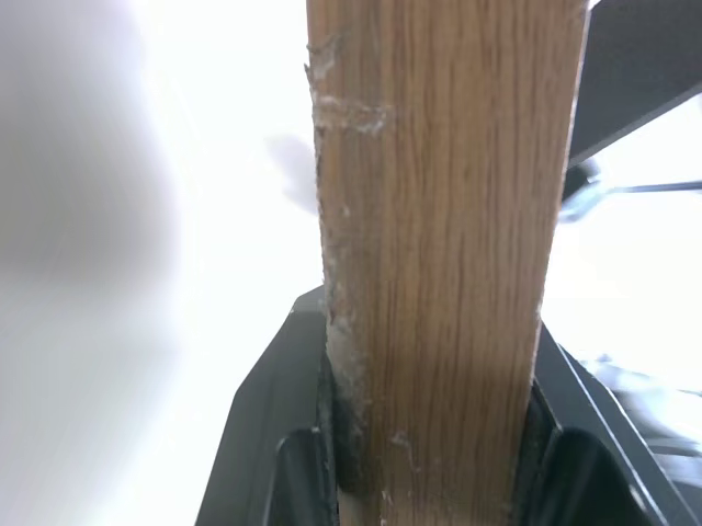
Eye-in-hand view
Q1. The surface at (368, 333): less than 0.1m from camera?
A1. Yes.

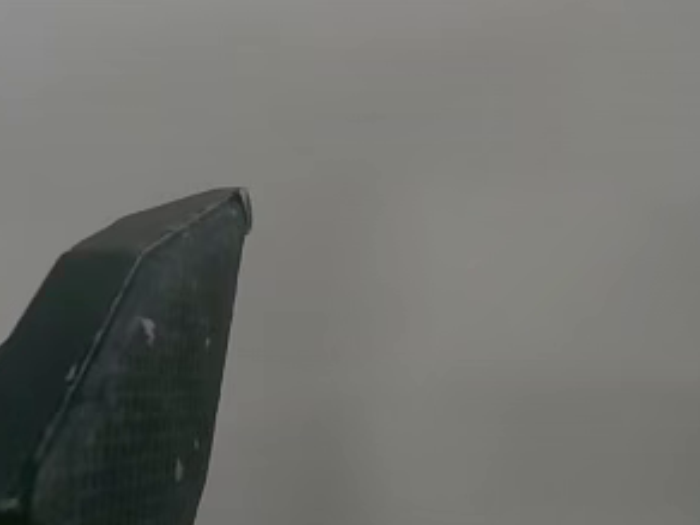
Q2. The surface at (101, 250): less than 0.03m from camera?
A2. No.

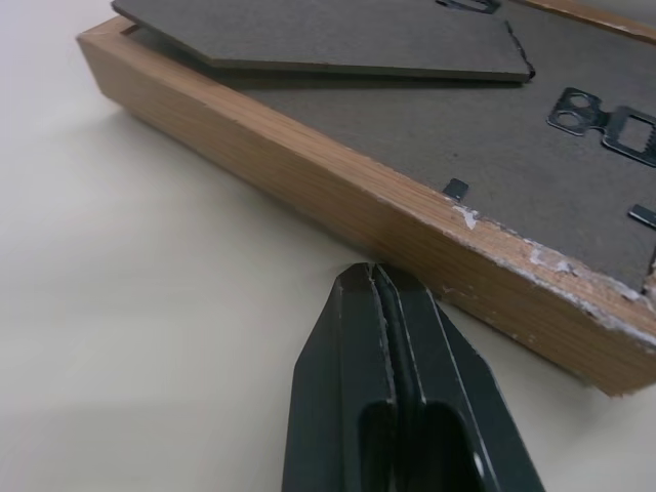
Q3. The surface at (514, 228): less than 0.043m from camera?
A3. No.

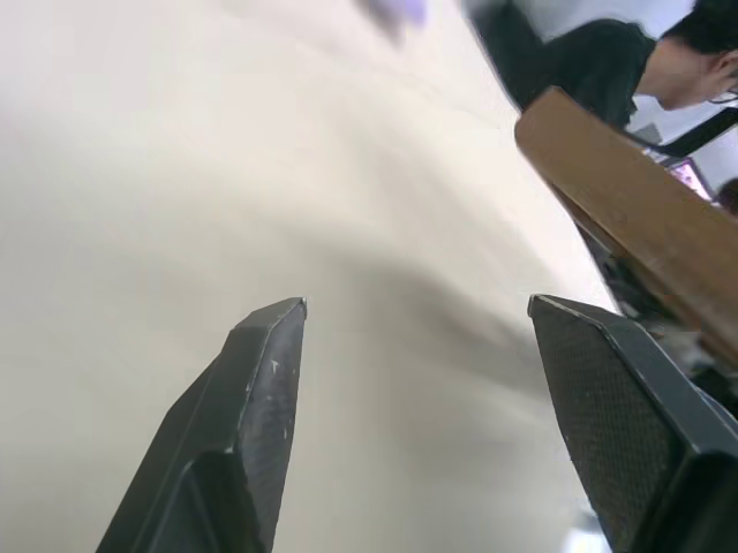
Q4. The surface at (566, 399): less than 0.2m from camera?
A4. Yes.

